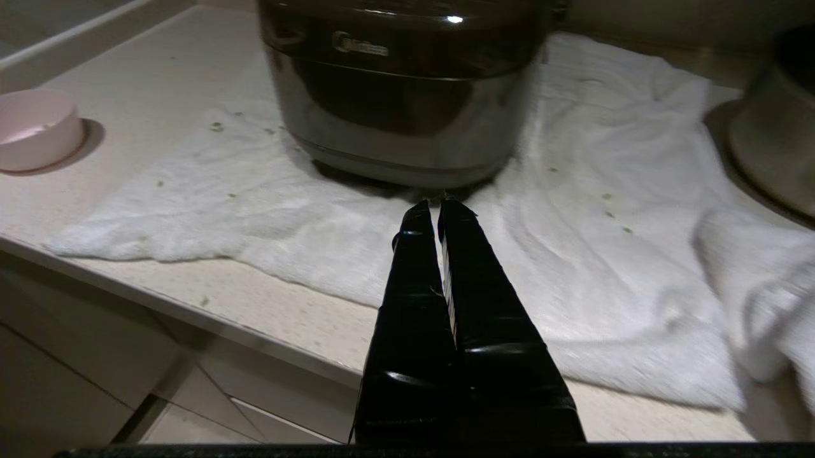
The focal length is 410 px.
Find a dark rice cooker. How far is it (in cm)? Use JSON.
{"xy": [407, 83], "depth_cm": 30.9}
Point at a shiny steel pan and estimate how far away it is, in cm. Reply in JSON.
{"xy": [773, 140], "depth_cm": 41.1}
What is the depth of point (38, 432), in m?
0.800
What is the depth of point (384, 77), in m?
0.311
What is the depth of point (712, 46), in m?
0.597
